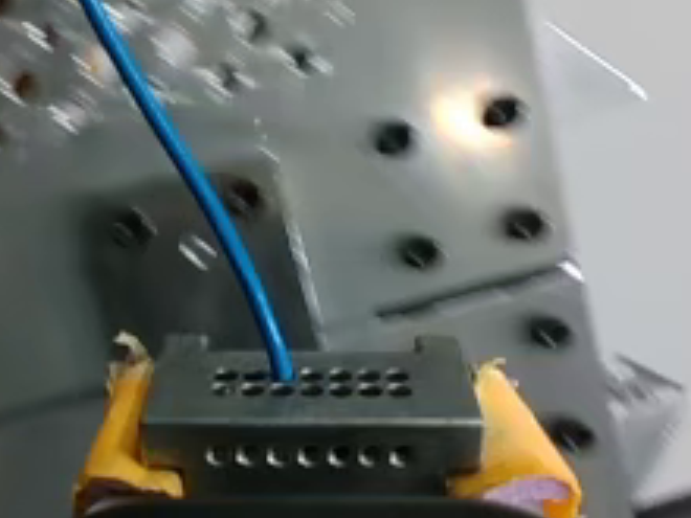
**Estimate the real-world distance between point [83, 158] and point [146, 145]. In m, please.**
Looks like 0.016 m.

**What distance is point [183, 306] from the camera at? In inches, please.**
9.5 in from the camera.

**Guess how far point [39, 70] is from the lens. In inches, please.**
It's 9.1 in away.

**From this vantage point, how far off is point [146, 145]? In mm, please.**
That's 238 mm.

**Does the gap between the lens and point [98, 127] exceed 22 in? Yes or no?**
No

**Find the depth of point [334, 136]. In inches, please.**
About 9.7 in from the camera.

